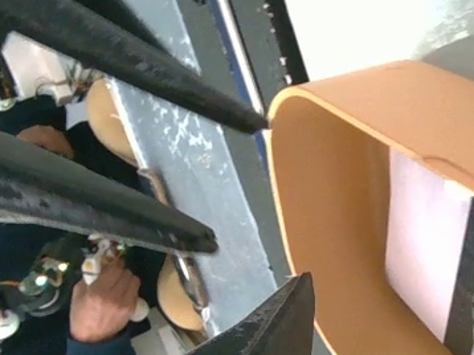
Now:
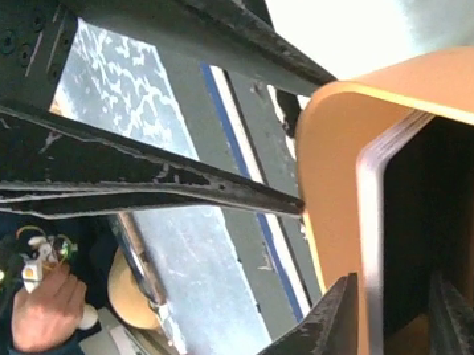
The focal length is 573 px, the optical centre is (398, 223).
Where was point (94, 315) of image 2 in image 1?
[145, 311]
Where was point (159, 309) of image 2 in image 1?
[202, 311]
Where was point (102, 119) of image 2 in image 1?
[154, 130]
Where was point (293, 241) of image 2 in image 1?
hidden
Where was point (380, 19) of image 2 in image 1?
[390, 45]
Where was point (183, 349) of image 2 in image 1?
hidden
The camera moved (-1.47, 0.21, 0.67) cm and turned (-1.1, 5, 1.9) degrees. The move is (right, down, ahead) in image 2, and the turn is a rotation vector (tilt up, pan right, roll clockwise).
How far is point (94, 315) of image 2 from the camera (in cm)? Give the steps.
Match in image 1: (145, 311)
Lens distortion: small
Corrected for the turn = (145, 311) rotated by (1.1, -5, -1.9) degrees = (87, 313)
Disparity in x = 87 − 94 = -7 px, too small to triangulate
Estimated depth ≈ 93.4 cm
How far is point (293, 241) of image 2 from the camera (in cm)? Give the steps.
Match in image 1: hidden, so can't triangulate
Estimated depth ≈ 29.1 cm
